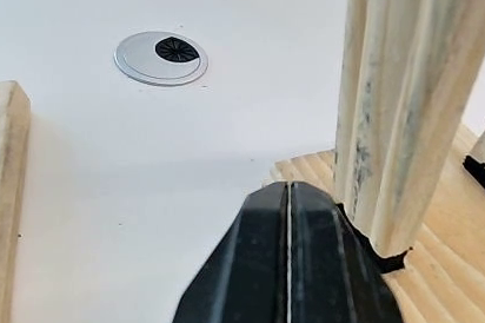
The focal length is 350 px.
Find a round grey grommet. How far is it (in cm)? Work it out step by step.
Location: (158, 59)
Edges: (114, 58), (206, 58)
Apparent span = 206 - 114 = 92 px
Real span ≈ 6.0 cm
Distance = focal length * real span / apparent span = 350 * 6.0 / 92 = 22.8 cm
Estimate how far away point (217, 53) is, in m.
0.264
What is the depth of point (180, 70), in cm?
24.2
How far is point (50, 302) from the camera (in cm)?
13.3
